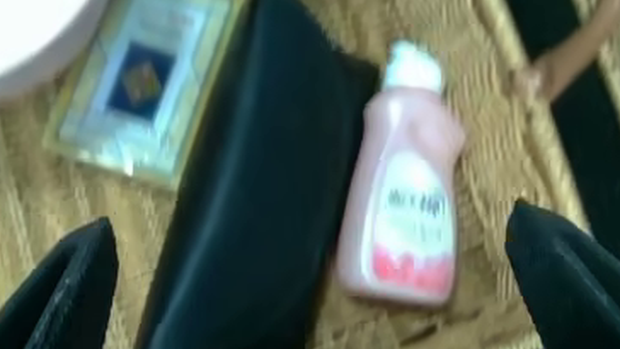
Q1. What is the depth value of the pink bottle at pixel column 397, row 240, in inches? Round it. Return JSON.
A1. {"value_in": 9}

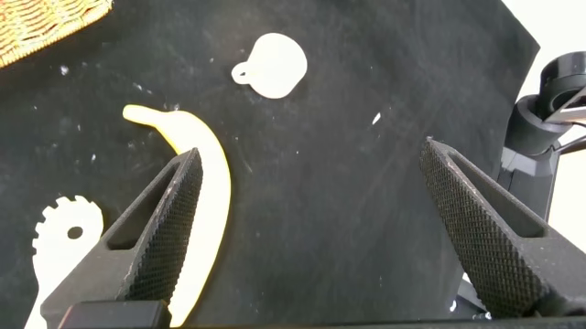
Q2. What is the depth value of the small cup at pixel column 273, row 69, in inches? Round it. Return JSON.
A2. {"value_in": 11}

